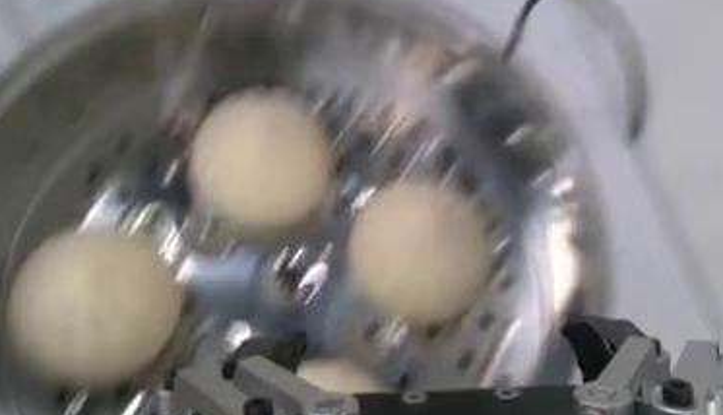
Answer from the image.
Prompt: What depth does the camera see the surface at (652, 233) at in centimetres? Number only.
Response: 55.8

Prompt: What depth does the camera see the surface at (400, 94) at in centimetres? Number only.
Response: 38.6

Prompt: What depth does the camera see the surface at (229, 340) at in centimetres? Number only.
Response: 33.2

